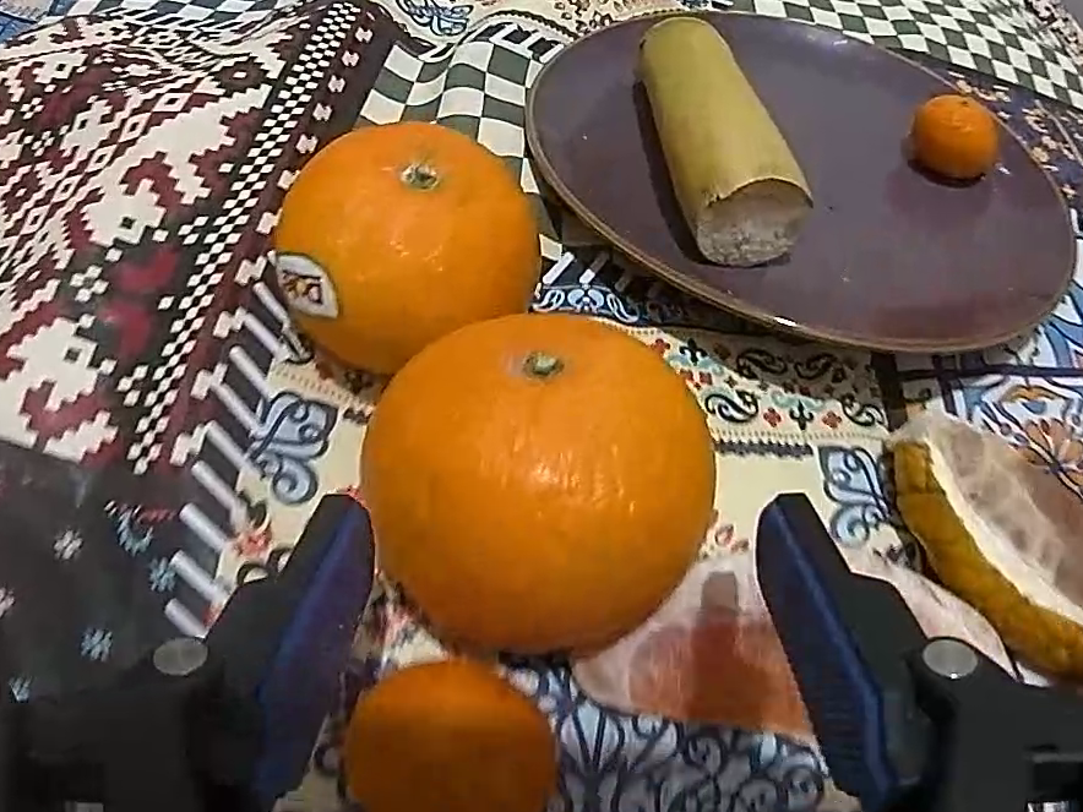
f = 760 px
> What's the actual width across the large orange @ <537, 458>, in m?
0.062 m.
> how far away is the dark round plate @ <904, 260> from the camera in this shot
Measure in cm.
22.1 cm.
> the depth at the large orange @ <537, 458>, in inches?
4.6 in.
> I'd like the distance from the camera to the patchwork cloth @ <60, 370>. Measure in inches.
5.8 in.
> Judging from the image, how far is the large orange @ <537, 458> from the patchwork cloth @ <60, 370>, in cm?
11.9 cm.
